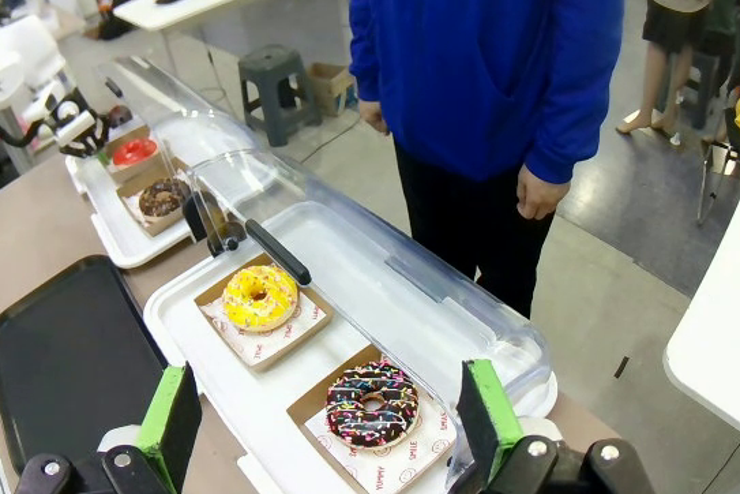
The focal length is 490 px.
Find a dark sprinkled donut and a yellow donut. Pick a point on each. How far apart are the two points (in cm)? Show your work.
Dark sprinkled donut: pixel (376, 381), depth ≈ 48.5 cm
Yellow donut: pixel (260, 296), depth ≈ 60.9 cm
Difference across the image ≈ 15.7 cm
Depth difference = 60.9 - 48.5 = 12.4 cm
Total distance = sqrt(difference across the image^2 + depth difference^2) = sqrt(15.7^2 + 12.4^2) = 20.0 cm
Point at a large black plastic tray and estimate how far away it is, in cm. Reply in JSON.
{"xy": [76, 363], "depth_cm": 58.2}
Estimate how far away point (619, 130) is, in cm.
223.7
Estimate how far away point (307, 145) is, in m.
2.522
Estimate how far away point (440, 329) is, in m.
0.428
